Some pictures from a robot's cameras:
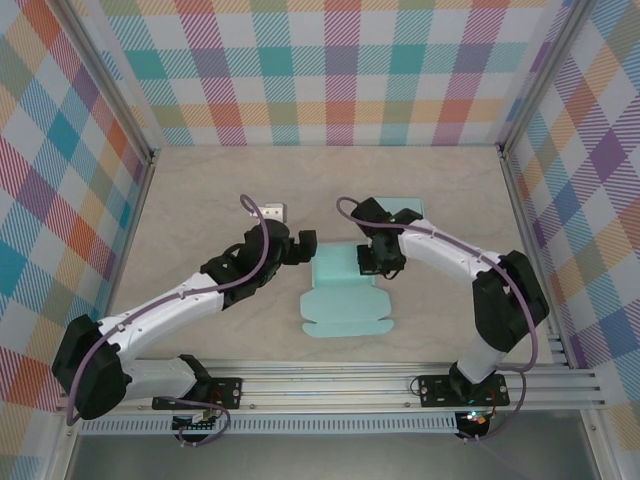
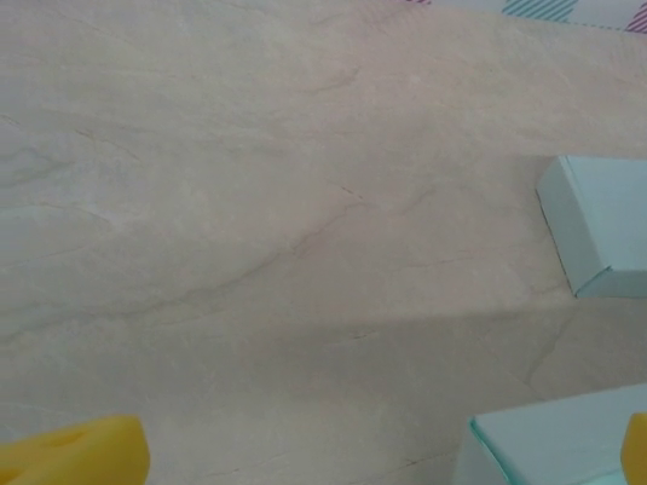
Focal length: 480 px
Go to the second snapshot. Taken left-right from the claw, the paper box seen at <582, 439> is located 0.072 m right.
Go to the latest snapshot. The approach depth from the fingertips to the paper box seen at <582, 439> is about 0.056 m.
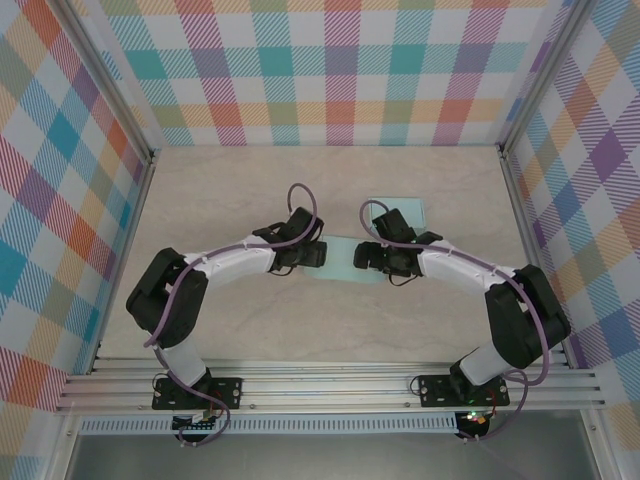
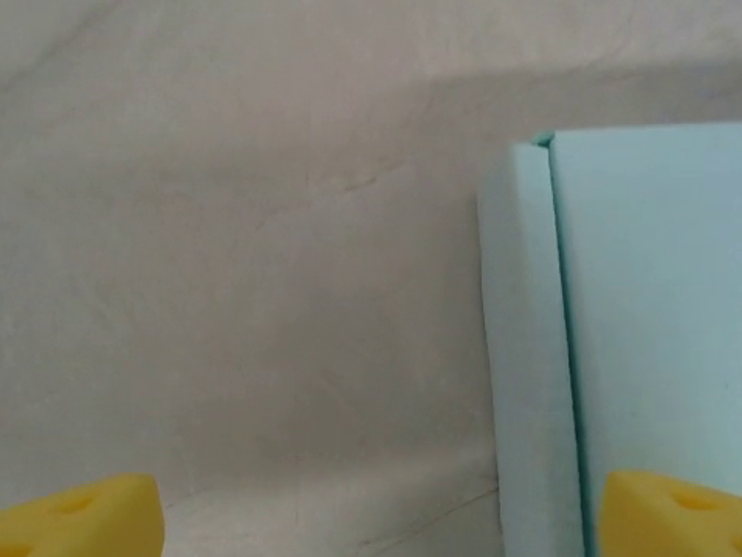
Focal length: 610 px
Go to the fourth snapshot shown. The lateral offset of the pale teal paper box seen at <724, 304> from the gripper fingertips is 0.062 m right.
